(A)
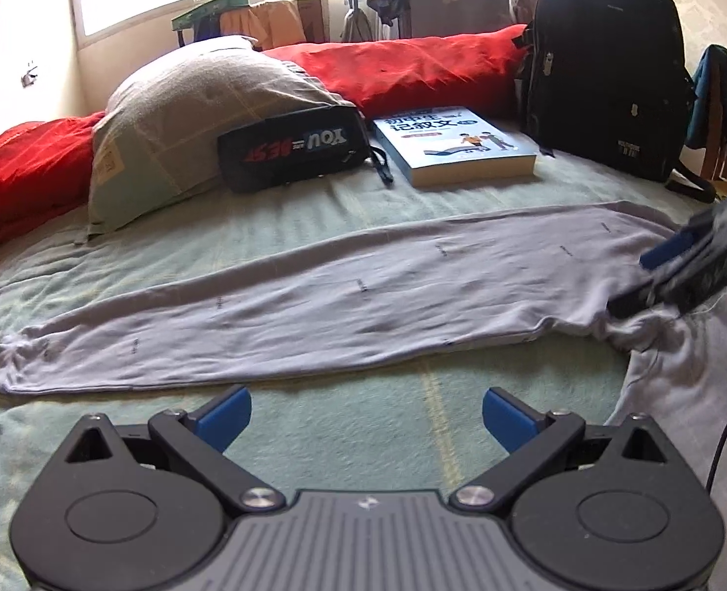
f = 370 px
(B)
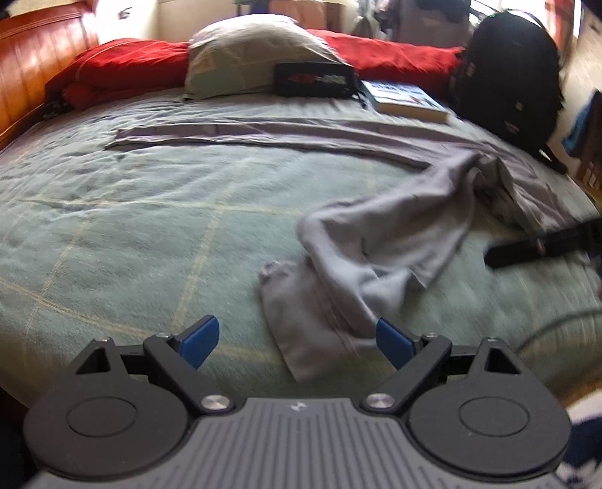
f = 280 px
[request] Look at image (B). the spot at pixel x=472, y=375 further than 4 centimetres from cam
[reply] yes
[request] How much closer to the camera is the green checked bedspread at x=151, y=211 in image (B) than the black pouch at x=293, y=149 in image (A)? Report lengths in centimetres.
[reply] 20.1
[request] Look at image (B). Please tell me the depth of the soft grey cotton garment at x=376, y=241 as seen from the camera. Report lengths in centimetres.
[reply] 24.5
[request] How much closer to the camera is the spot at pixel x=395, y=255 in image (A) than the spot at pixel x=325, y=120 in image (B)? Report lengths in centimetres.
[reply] 12.4
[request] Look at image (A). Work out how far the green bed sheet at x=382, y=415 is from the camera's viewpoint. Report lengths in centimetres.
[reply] 20.8
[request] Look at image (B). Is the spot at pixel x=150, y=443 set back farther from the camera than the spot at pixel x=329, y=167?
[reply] no
